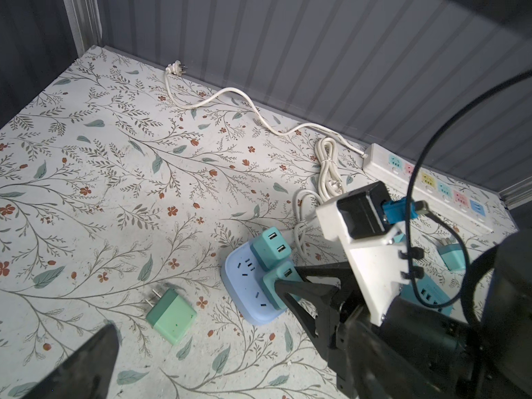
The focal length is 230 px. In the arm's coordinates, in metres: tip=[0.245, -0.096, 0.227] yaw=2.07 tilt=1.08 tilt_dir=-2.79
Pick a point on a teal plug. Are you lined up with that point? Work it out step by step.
Teal plug: pixel (271, 250)
Spot straight below the gripper: (181, 362)
Offset right in the picture ≈ 0.091 m
Offset up in the picture ≈ 0.106 m
Picture right, in the arm's axes = (cos(yaw), sin(yaw)) = (cos(2.07), sin(2.07)) = (-0.479, 0.878)
Picture up, in the arm's axes = (-sin(yaw), cos(yaw)) = (-0.878, -0.479)
Move = offset right × picture right + offset up × picture up = 0.091 × (-0.479, 0.878) + 0.106 × (-0.878, -0.479) = (-0.137, 0.029) m
New position = tip + move = (0.245, -0.096) + (-0.137, 0.029) = (0.108, -0.067) m
Distance to move = √((-0.137)² + 0.029²) = 0.140 m
Lined up (within 0.02 m)? 0.140 ≥ 0.02, so no
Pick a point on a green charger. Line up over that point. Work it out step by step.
Green charger: pixel (171, 317)
Spot straight below the gripper: (181, 362)
Offset right in the picture ≈ -0.018 m
Offset up in the picture ≈ 0.040 m
Picture right, in the arm's axes = (cos(yaw), sin(yaw)) = (cos(2.07), sin(2.07)) = (-0.479, 0.878)
Picture up, in the arm's axes = (-sin(yaw), cos(yaw)) = (-0.878, -0.479)
Move = offset right × picture right + offset up × picture up = -0.018 × (-0.479, 0.878) + 0.040 × (-0.878, -0.479) = (-0.026, -0.035) m
New position = tip + move = (0.245, -0.096) + (-0.026, -0.035) = (0.219, -0.131) m
Distance to move = √((-0.026)² + (-0.035)²) = 0.044 m
Lined up to begin with (within 0.02 m)? 0.044 ≥ 0.02, so no
